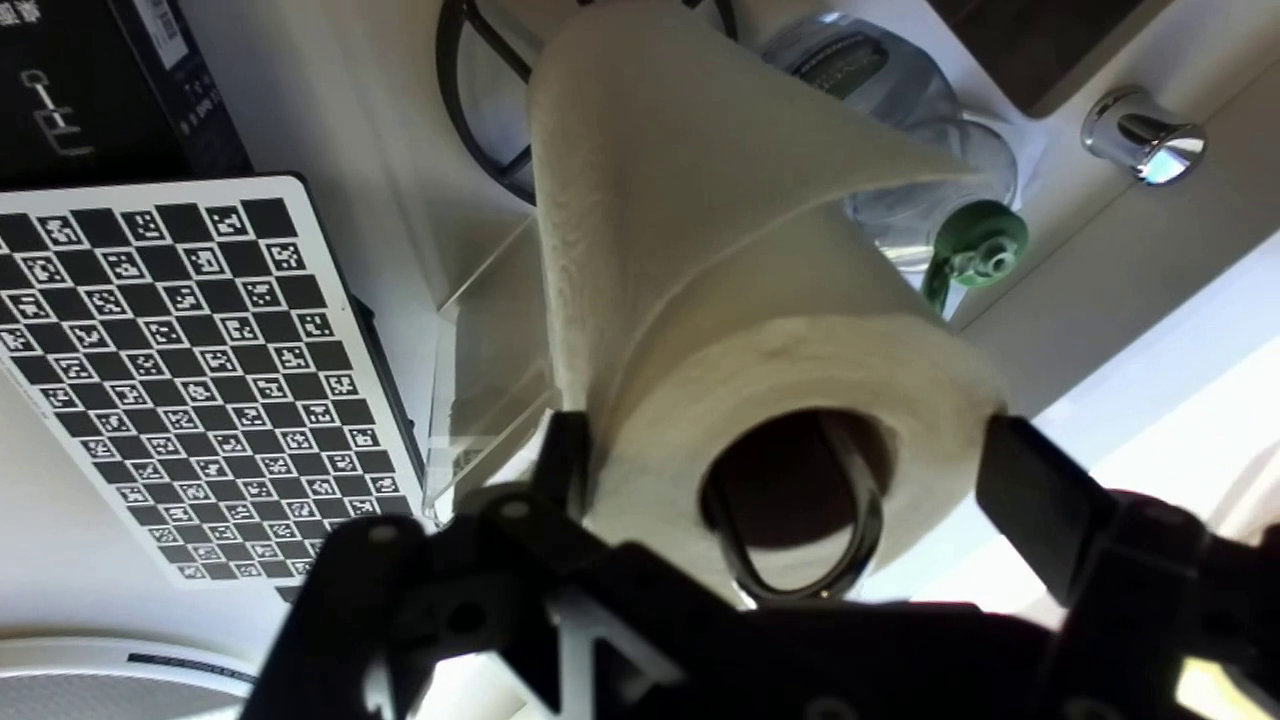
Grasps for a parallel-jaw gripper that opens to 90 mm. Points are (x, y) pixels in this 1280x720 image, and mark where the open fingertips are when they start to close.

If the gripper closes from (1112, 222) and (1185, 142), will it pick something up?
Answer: No

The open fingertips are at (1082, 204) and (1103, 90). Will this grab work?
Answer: No

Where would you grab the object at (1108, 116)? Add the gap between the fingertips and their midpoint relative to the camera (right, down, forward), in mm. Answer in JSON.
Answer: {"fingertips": [[1108, 182], [1177, 91]], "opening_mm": 62, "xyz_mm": [317, -143, 468]}

